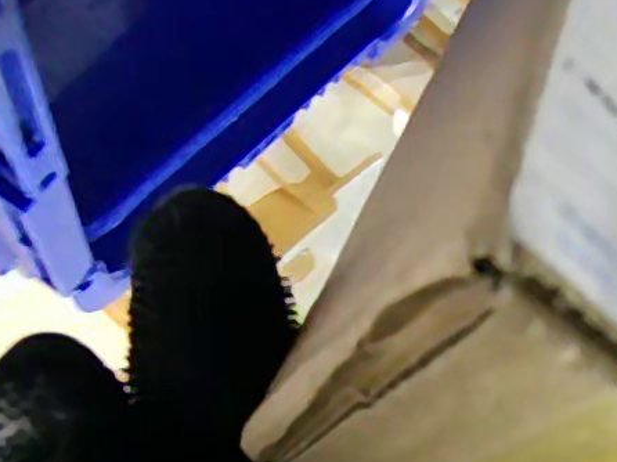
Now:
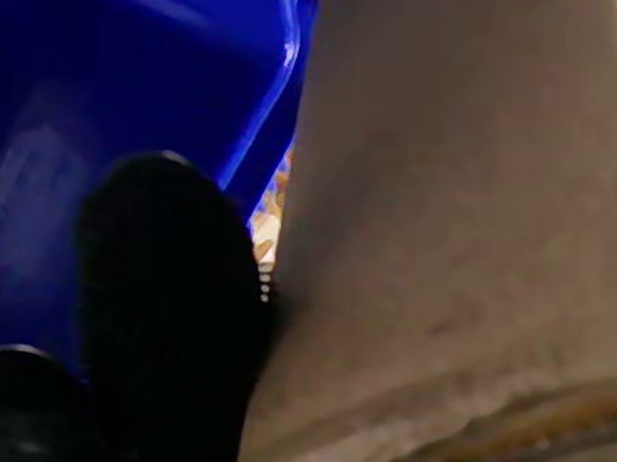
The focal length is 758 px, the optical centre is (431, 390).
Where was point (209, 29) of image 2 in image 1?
out of view
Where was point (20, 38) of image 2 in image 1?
out of view
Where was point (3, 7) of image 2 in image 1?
out of view
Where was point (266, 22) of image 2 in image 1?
out of view
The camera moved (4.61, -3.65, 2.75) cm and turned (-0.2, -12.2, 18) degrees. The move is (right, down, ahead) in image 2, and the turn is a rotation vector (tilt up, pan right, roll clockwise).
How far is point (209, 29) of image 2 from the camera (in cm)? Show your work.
Match in image 1: out of view, so can't triangulate
Depth ≈ 27.8 cm
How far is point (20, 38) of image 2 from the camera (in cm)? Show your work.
Match in image 1: out of view, so can't triangulate
Depth ≈ 27.3 cm
